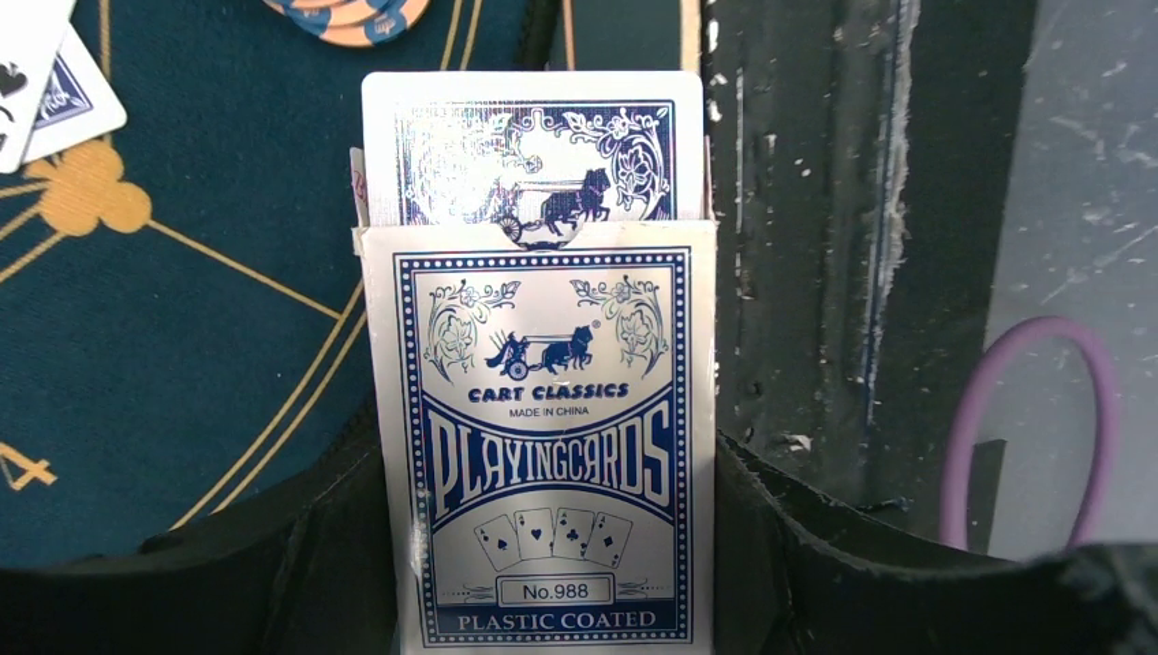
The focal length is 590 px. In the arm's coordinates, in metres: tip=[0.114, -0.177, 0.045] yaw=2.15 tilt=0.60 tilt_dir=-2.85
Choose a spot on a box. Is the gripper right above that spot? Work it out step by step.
Box: at (546, 410)
Going straight down, the gripper lands at: (556, 428)
Error right in the picture ≈ -0.008 m
Error up in the picture ≈ 0.024 m
Picture right, in the arm's axes = (cos(yaw), sin(yaw)) = (cos(2.15), sin(2.15)) = (-0.547, 0.837)
Picture up, in the arm's axes = (-sin(yaw), cos(yaw)) = (-0.837, -0.547)
Move = error right × picture right + error up × picture up = -0.008 × (-0.547, 0.837) + 0.024 × (-0.837, -0.547) = (-0.016, -0.020) m
Goal = tip + move = (0.114, -0.177) + (-0.016, -0.020) = (0.098, -0.197) m
Length of the move = √((-0.016)² + (-0.020)²) = 0.026 m
Lined up (within 0.02 m)? 0.026 ≥ 0.02, so no
